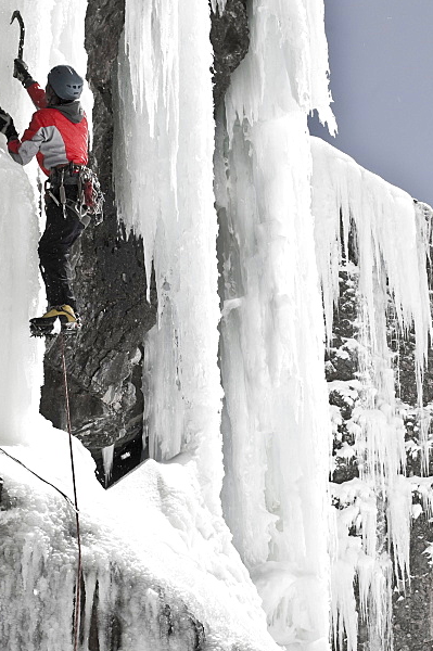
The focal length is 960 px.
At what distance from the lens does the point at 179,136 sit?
827 centimetres

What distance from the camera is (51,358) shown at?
7414 millimetres

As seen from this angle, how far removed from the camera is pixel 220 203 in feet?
32.4

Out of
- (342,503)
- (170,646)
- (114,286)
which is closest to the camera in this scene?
(170,646)

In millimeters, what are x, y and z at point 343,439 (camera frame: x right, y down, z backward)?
(1636, 1478, -12403)

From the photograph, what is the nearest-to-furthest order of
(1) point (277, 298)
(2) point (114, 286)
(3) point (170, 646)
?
(3) point (170, 646), (2) point (114, 286), (1) point (277, 298)

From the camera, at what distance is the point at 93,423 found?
8.47 meters

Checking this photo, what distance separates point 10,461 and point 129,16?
4.04 meters

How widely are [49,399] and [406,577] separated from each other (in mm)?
6392

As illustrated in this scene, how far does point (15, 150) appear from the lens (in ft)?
16.8

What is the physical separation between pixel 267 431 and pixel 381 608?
373 cm

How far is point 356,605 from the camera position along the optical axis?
11.8m

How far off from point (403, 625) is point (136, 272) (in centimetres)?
642

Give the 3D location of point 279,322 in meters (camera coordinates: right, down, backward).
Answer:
(0.61, -0.02, -9.43)

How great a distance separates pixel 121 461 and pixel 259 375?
1626 mm

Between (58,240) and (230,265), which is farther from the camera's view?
(230,265)

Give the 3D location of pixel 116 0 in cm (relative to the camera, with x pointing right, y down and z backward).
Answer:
(-77, -248, -748)

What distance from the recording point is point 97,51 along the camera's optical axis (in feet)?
24.4

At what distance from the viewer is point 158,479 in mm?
6815

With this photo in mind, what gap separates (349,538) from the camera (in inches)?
472

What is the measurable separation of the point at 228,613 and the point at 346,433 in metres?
7.90

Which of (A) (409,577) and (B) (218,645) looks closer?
(B) (218,645)

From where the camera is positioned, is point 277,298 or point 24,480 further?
point 277,298
